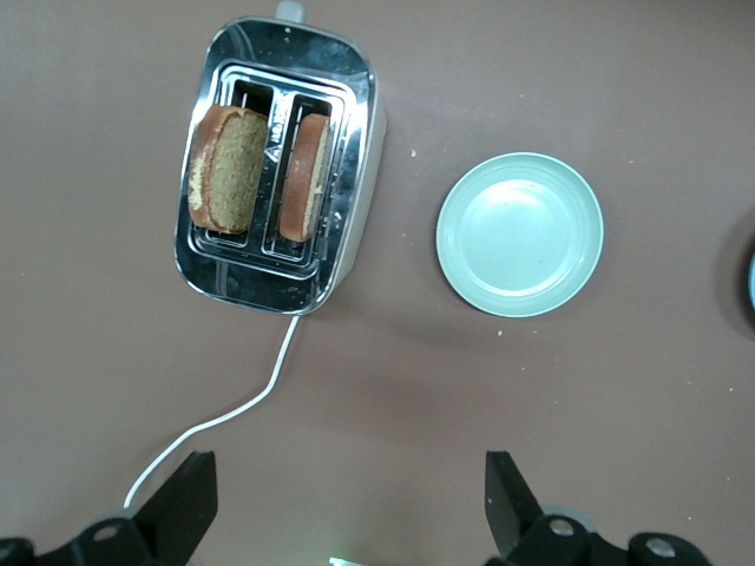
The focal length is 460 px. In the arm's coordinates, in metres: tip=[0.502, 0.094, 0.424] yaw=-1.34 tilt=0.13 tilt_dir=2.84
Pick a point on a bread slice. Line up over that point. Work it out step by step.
Bread slice: at (227, 156)
Going straight down, the gripper lands at: (395, 269)
Gap right in the image ≈ -0.127 m
Gap up in the image ≈ 0.127 m
Image right, in the arm's axes = (cos(yaw), sin(yaw)) = (cos(-1.34), sin(-1.34)) = (0.229, -0.973)
Image up, in the arm's axes = (-sin(yaw), cos(yaw)) = (0.973, 0.229)
Move = gap right × image right + gap up × image up = -0.127 × (0.229, -0.973) + 0.127 × (0.973, 0.229) = (0.094, 0.153) m
Goal = tip + move = (0.502, 0.094) + (0.094, 0.153) = (0.596, 0.247) m
Length of the move = √(0.094² + 0.153²) = 0.180 m
Lined up before the move (within 0.02 m)? 0.180 ≥ 0.02, so no
